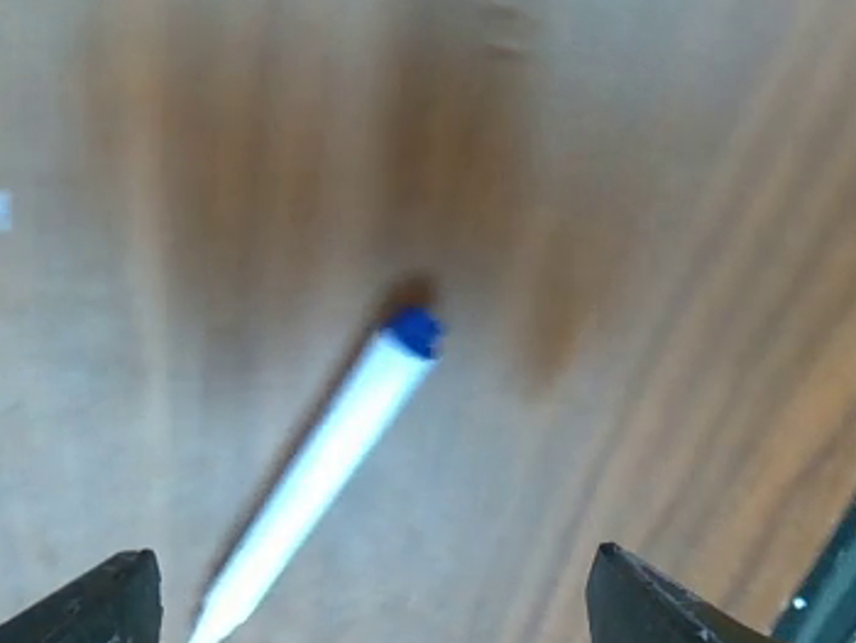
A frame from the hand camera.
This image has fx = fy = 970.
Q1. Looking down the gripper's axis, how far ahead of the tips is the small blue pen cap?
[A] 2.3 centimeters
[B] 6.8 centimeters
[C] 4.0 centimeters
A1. C

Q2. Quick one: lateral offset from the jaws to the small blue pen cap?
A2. 0.7 centimeters to the right

